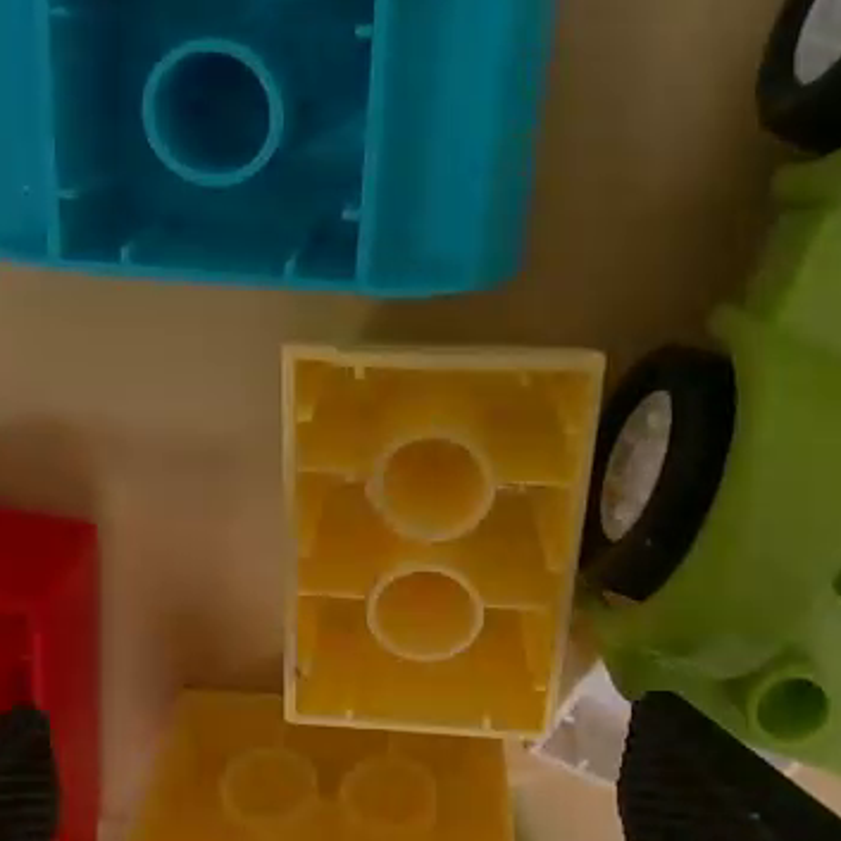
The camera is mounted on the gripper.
With x increasing toward the image's left edge, which of the teal block at x=248, y=101 or the upturned yellow block at x=425, y=544 has the larger x?
A: the teal block
B: the upturned yellow block
Answer:
A: the teal block
So that the arms' paths don't cross, which object should the left-hand arm in the image handle, the upturned yellow block at x=425, y=544 or the teal block at x=248, y=101?
A: the upturned yellow block
B: the teal block
Answer:
B: the teal block
